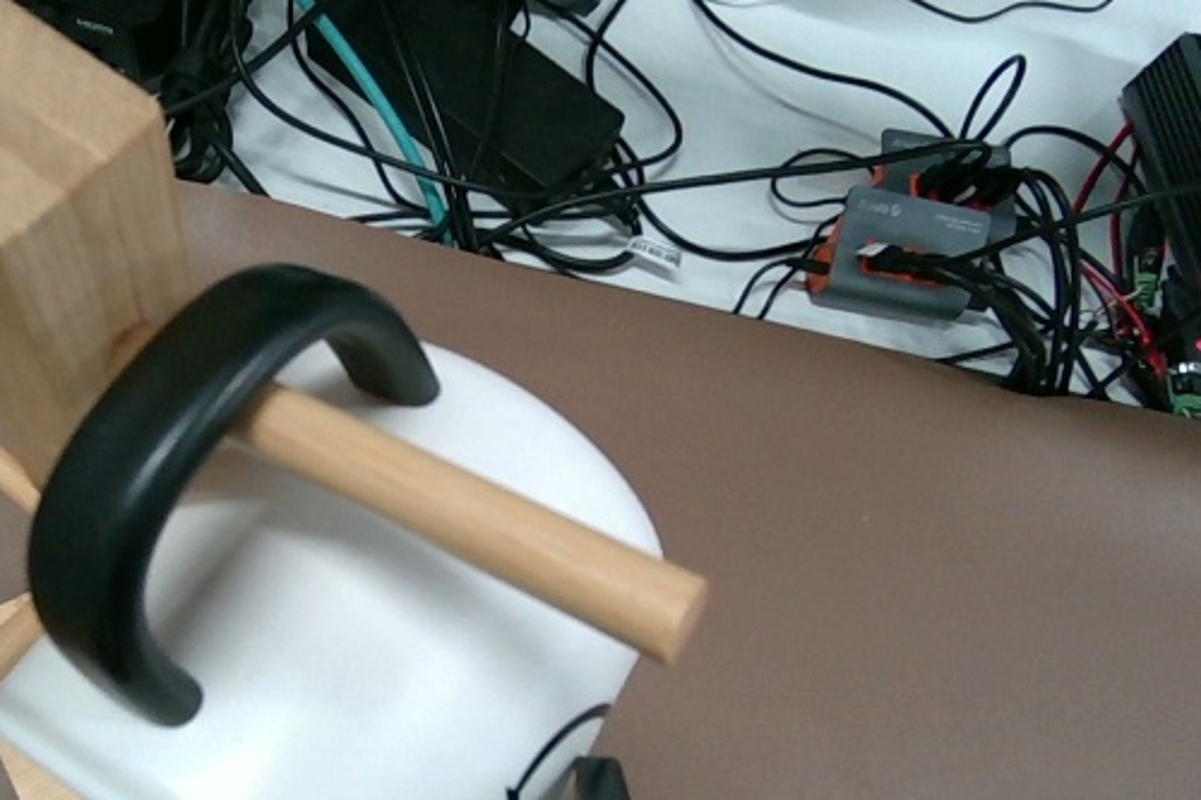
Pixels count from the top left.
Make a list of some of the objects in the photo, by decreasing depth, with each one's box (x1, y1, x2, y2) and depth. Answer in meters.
1. gray electronic device: [874, 127, 1016, 240]; 0.572 m
2. gray electronic device: [807, 185, 992, 320]; 0.537 m

